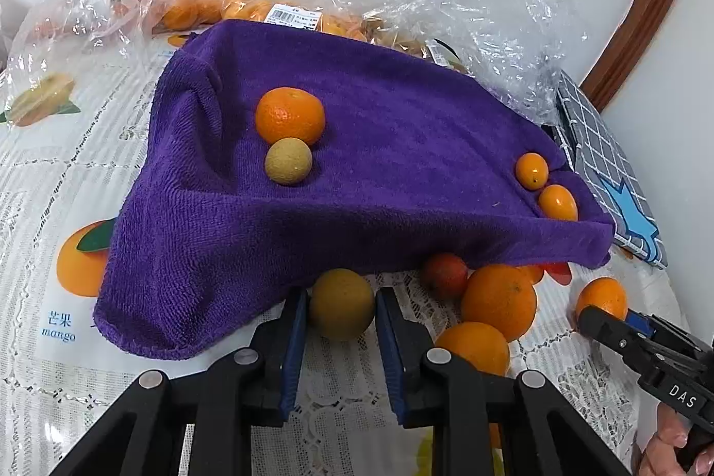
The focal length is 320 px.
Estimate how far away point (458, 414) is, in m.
0.056
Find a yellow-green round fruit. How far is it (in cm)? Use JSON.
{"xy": [342, 304], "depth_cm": 11.1}
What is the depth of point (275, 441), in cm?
9.0
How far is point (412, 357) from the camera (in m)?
0.078
